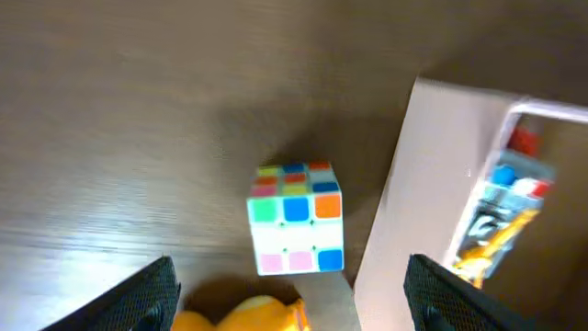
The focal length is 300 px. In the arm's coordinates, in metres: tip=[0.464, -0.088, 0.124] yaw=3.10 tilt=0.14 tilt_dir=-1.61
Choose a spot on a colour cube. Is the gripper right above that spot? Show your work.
Colour cube: pixel (296, 221)
Spot straight below the gripper: (294, 155)
Error right in the image ≈ 0.001 m
Error up in the image ≈ -0.023 m
Image right, in the arm's axes = (cos(yaw), sin(yaw)) = (cos(3.10), sin(3.10)) = (-0.999, 0.042)
Image up, in the arm's axes = (-sin(yaw), cos(yaw)) = (-0.042, -0.999)
Move = error right × image right + error up × image up = 0.001 × (-0.999, 0.042) + (-0.023) × (-0.042, -0.999) = (0.000, 0.023) m
Goal = tip + move = (0.464, -0.088) + (0.000, 0.023) = (0.464, -0.065) m
Distance to move = √(0.000² + 0.023²) = 0.023 m
Lined up (within 0.02 m)? 0.023 ≥ 0.02, so no
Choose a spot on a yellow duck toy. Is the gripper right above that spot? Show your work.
Yellow duck toy: pixel (238, 316)
Spot straight below the gripper: (294, 155)
Error right in the image ≈ -0.044 m
Error up in the image ≈ -0.127 m
Image right, in the arm's axes = (cos(yaw), sin(yaw)) = (cos(3.10), sin(3.10)) = (-0.999, 0.042)
Image up, in the arm's axes = (-sin(yaw), cos(yaw)) = (-0.042, -0.999)
Move = error right × image right + error up × image up = -0.044 × (-0.999, 0.042) + (-0.127) × (-0.042, -0.999) = (0.049, 0.125) m
Goal = tip + move = (0.464, -0.088) + (0.049, 0.125) = (0.513, 0.037) m
Distance to move = √(0.049² + 0.125²) = 0.134 m
Lined up (within 0.02 m)? 0.134 ≥ 0.02, so no
